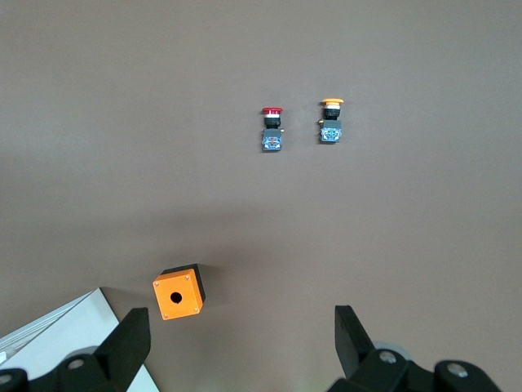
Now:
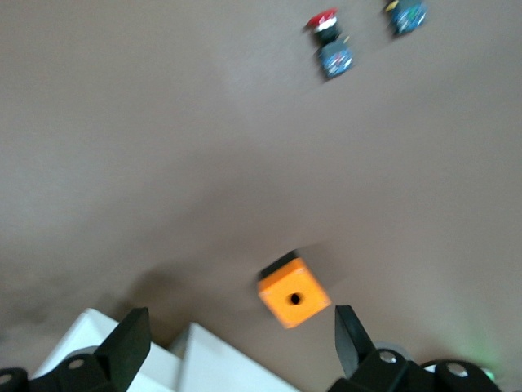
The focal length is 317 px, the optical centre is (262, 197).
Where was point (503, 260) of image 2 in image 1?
hidden
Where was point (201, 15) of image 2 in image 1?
[195, 77]
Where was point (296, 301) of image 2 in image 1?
[175, 300]
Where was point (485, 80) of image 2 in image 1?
[376, 198]
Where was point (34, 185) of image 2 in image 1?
[35, 138]
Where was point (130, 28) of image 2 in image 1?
[146, 66]
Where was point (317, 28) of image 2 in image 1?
[266, 116]
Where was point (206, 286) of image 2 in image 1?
[121, 263]
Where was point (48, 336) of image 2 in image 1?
out of view
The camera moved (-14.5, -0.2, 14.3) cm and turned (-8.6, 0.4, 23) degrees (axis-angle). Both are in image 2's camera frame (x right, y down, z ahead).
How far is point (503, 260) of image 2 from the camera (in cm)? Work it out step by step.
Same point in image 1: hidden, so can't triangulate
Estimated depth ≈ 54.1 cm
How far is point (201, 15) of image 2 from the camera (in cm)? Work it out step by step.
Same point in image 1: (195, 77)
Lens distortion: small
Without the rotation = (195, 77) rotated by (8.6, -0.4, -23) degrees = (134, 60)
Disparity in x = 134 - 201 = -67 px
Pixels from centre = 134 - 262 = -128 px
Depth = (focal length × move right - pixels from centre × move ahead) / disparity = (317 × (-14.5) - (-128) × 14.3) / (-67) = (-4596.5 - (-1830.4)) / (-67) = -2766.1 / (-67) = 41.3 cm
